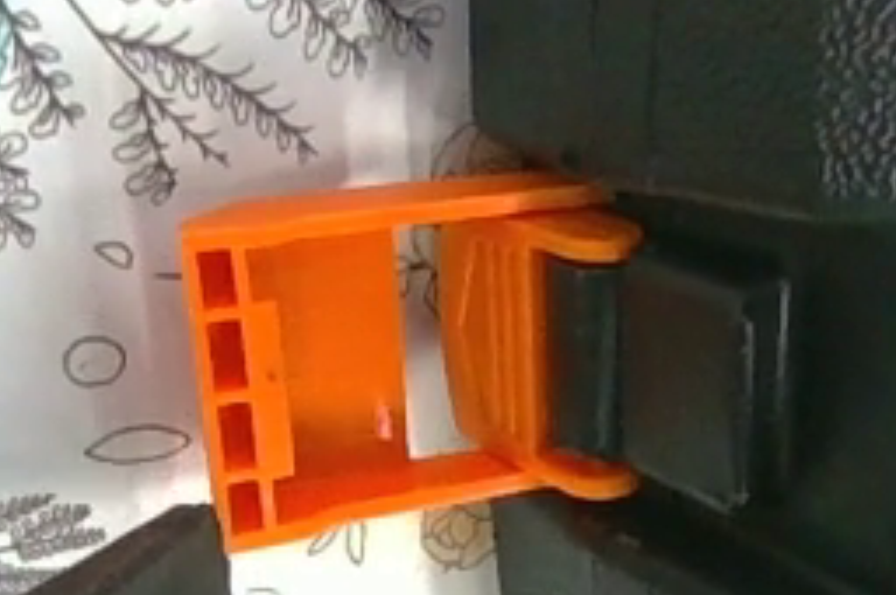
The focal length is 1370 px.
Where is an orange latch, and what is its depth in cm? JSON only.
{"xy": [292, 278], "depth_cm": 14.5}
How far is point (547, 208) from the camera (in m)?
0.147
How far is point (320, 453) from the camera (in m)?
0.151
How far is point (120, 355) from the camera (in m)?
0.145
